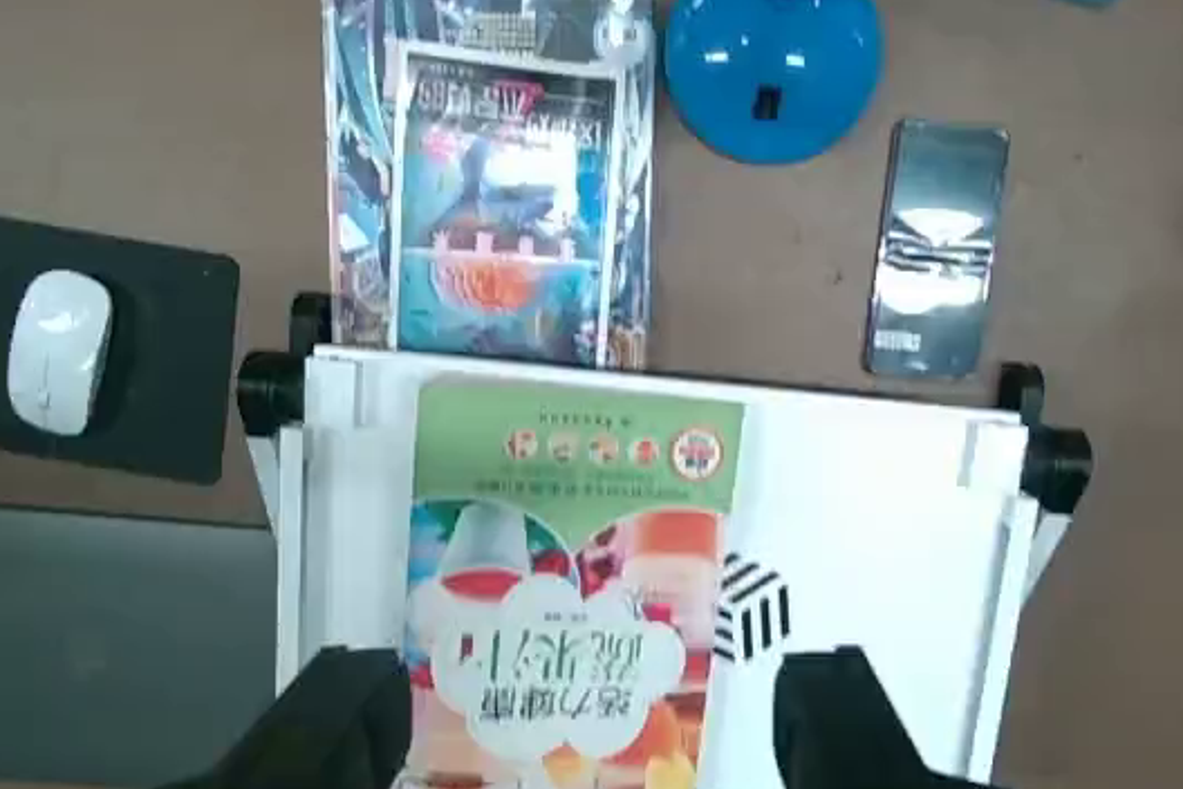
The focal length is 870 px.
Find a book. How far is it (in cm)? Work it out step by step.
Pixel: (570, 509)
Edges: (408, 595), (714, 618)
Apparent size = sqrt((714 - 408)^2 + (618 - 595)^2) = 307 px
Real size: about 16.5 cm
Depth = focal length * real size / apparent size = 870 * 16.5 / 307 = 46.8 cm
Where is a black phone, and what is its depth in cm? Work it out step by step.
Pixel: (948, 169)
Edges: (920, 374), (953, 123)
Apparent size = sqrt((953 - 920)^2 + (374 - 123)^2) = 253 px
Real size: about 16.4 cm
Depth = focal length * real size / apparent size = 870 * 16.4 / 253 = 56.4 cm
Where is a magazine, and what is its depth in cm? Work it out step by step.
Pixel: (505, 140)
Edges: (395, 197), (616, 211)
Apparent size = sqrt((616 - 395)^2 + (211 - 197)^2) = 221 px
Real size: about 13.9 cm
Depth = focal length * real size / apparent size = 870 * 13.9 / 221 = 54.7 cm
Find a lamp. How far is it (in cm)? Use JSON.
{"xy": [774, 34], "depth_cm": 54.9}
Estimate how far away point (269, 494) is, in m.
0.492
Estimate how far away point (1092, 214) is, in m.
0.569
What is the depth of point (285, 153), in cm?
57.5
